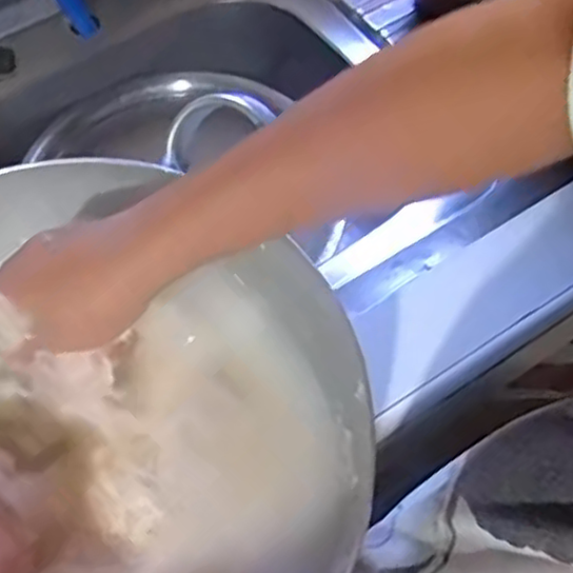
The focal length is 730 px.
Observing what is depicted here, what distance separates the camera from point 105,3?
786mm

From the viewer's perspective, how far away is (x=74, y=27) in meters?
0.755

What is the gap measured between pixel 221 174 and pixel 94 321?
0.301ft

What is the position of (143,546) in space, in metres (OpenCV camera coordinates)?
(-0.079, 0.141, 0.398)

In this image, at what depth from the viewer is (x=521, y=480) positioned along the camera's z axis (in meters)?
0.287

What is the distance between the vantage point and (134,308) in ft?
1.124

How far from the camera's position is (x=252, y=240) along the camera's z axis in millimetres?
338

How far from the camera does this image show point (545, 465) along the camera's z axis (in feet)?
0.928

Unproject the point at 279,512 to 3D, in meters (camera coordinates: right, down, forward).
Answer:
(-0.005, 0.125, 0.408)

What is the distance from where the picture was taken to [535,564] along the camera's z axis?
258 mm

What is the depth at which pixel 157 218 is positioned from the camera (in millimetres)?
336

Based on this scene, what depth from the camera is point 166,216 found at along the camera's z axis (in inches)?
13.23

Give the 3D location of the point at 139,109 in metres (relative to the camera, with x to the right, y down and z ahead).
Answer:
(-0.164, -0.198, 0.800)
